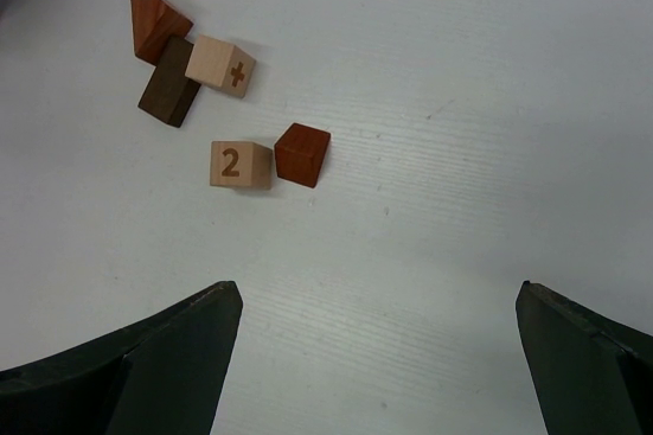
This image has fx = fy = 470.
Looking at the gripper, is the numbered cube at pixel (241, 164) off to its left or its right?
Measured against the claw, the numbered cube at pixel (241, 164) lies left.
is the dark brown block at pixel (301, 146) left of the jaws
Yes.
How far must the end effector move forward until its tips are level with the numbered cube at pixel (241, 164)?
Only counting the approach direction, the numbered cube at pixel (241, 164) is forward of the fingertip plane by 147 mm.
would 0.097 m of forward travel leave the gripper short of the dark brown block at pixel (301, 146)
Yes.
